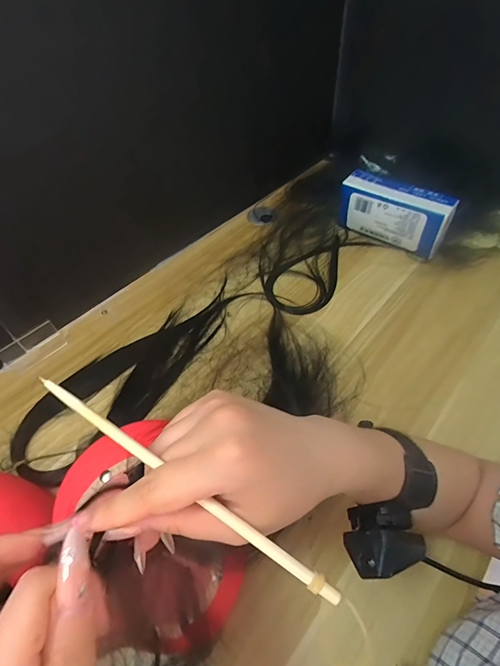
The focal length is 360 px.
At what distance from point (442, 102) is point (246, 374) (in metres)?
0.432

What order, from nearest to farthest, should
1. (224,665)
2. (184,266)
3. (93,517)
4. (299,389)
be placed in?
(93,517) → (224,665) → (299,389) → (184,266)

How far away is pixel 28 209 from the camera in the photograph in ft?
2.921

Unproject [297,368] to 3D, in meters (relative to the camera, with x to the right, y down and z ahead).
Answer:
(0.064, 0.048, 0.483)

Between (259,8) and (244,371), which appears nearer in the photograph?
(244,371)

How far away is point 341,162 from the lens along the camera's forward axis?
2.925 feet

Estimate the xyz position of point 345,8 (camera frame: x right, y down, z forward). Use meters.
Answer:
(0.174, -0.595, 0.658)

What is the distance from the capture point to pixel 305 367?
18.98 inches

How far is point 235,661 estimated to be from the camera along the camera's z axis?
1.003 ft

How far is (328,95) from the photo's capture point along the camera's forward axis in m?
0.779

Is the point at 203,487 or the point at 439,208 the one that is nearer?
the point at 203,487

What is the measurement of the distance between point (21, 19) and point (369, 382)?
1.077 metres

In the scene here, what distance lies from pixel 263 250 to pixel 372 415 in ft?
1.122

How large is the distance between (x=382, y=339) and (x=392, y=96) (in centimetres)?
40.7

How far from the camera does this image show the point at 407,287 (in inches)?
22.34

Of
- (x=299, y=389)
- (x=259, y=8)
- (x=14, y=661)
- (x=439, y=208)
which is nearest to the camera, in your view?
(x=14, y=661)

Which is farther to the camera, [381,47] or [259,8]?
[259,8]

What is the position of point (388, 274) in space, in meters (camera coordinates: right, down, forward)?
(0.226, -0.096, 0.586)

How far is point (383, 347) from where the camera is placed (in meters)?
0.510

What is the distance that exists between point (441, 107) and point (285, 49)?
48.7 centimetres

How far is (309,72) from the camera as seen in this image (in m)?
0.791

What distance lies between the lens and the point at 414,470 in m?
0.259

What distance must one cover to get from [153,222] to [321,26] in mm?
595
